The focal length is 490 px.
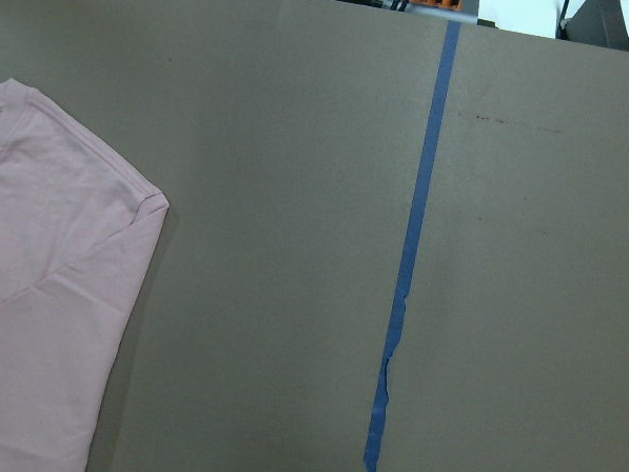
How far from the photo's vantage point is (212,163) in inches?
14.68

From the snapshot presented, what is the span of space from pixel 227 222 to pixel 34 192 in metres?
0.150

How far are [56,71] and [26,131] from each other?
55 millimetres

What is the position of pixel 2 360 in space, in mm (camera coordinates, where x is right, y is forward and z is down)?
(-221, 344, 89)

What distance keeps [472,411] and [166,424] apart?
0.687 feet

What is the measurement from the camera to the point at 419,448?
0.328 m

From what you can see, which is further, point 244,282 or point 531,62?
point 531,62

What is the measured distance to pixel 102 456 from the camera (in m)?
0.331

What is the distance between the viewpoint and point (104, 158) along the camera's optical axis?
37.3cm

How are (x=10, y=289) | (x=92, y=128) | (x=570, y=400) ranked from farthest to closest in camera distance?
1. (x=92, y=128)
2. (x=10, y=289)
3. (x=570, y=400)

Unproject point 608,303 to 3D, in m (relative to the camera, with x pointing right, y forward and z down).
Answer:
(0.208, 0.344, 0.048)

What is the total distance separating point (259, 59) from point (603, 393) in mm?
351

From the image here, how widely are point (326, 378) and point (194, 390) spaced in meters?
0.092

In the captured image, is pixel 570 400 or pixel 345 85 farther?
pixel 345 85

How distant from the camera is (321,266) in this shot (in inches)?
13.98

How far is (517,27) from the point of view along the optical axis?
0.492 m

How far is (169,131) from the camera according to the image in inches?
14.92

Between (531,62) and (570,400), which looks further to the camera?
(531,62)

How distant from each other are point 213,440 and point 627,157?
0.366m

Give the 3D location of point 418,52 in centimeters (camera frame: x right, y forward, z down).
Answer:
(8.3, 38.7, -14.6)

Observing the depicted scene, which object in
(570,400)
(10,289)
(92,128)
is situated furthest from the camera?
(92,128)

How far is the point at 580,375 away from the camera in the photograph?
0.335 m

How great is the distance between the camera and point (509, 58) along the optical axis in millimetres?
385
